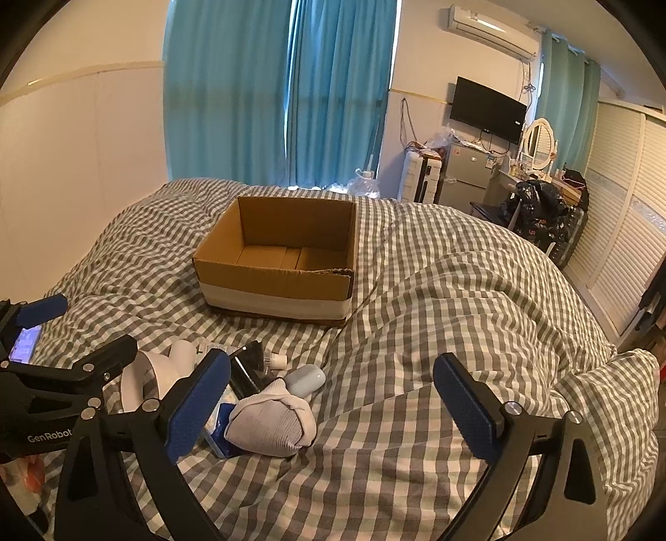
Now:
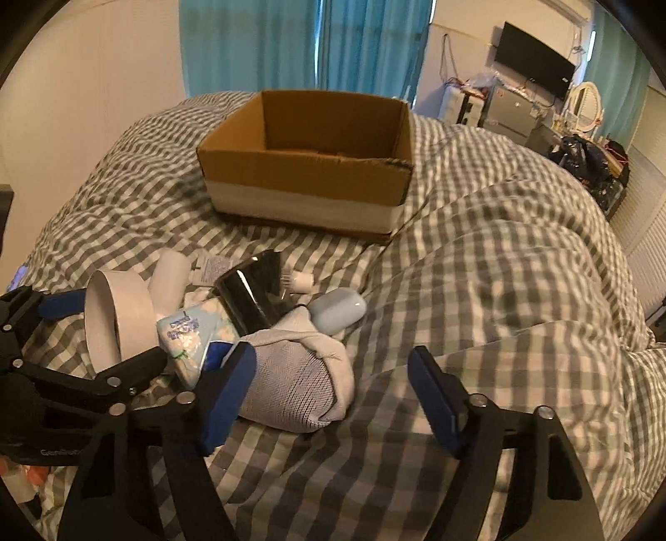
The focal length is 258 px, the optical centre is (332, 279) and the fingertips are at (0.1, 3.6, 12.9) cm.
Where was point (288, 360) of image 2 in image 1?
[273, 411]
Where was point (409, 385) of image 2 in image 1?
[349, 423]
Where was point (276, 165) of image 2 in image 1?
[253, 276]
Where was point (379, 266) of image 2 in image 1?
[336, 346]
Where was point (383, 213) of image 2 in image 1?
[336, 306]
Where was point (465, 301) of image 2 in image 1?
[391, 368]
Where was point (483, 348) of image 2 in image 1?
[396, 397]
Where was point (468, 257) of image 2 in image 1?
[398, 335]
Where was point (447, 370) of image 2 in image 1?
[372, 412]
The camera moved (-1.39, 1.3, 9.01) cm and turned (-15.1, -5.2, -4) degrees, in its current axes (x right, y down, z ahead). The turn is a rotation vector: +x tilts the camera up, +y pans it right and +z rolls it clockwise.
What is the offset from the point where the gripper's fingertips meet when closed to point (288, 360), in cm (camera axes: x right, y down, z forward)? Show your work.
In image 1: (273, 411)
Lens distortion: too large to triangulate
Estimated depth ≈ 11.7 cm
Right of the camera ≈ -2.1 cm
Down from the camera ≈ 3.8 cm
Offset = (right, down, depth) − fingertips = (-2.1, 3.8, 11.7) − (0.1, 3.6, 12.9) = (-2.2, 0.2, -1.2) cm
Would the fingertips close on that exact spot? maybe
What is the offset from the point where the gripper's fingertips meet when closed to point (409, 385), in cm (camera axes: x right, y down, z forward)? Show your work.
In image 1: (349, 423)
Lens distortion: too large to triangulate
Estimated depth ≈ 12.0 cm
Right of the camera ≈ 3.9 cm
Down from the camera ≈ 5.5 cm
Offset = (right, down, depth) − fingertips = (3.9, 5.5, 12.0) − (0.1, 3.6, 12.9) = (3.8, 1.9, -0.9) cm
Would the fingertips close on that exact spot? maybe
